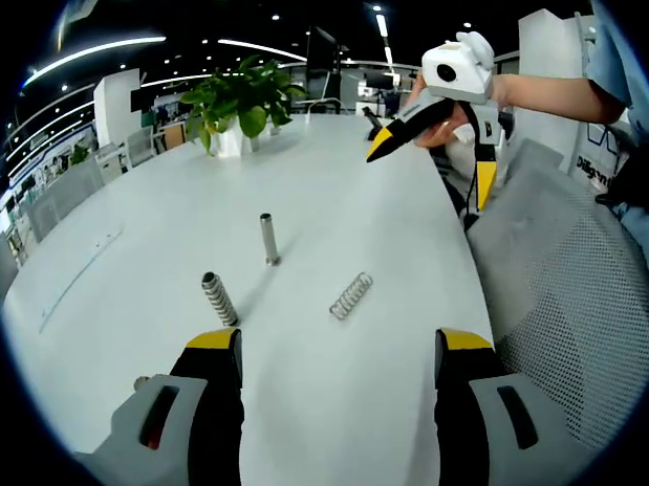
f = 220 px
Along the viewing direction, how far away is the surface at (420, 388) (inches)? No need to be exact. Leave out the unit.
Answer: 5
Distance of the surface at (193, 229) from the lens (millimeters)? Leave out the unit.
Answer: 288
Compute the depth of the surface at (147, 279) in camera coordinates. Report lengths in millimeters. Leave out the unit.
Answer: 207
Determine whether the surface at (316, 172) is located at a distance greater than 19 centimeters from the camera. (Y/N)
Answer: Y
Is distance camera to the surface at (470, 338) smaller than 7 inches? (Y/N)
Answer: Y
